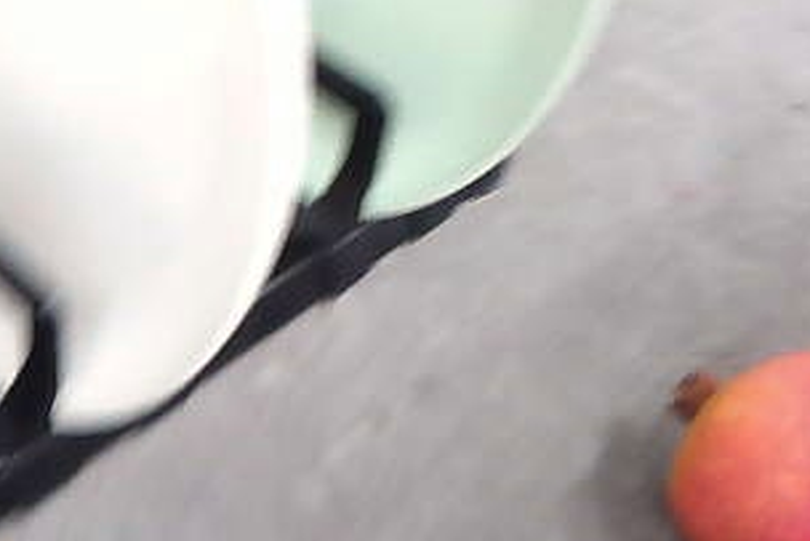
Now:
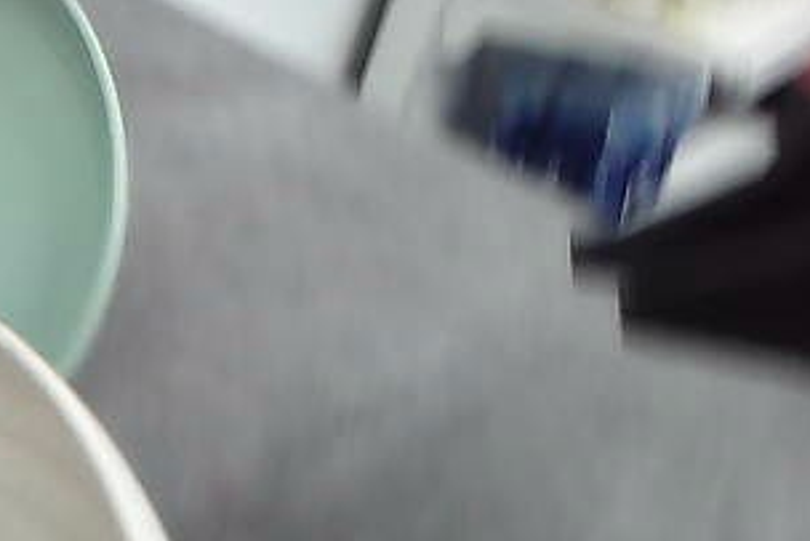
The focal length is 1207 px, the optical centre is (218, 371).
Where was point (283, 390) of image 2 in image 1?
[733, 87]
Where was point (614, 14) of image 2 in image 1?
out of view
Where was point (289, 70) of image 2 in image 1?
out of view
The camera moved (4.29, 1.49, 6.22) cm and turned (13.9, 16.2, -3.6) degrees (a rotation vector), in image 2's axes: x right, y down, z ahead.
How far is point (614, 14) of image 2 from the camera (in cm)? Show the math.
Same point in image 1: out of view, so can't triangulate
Estimated depth: about 152.6 cm
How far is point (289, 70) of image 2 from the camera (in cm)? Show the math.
Same point in image 1: out of view, so can't triangulate
Estimated depth: about 92.6 cm
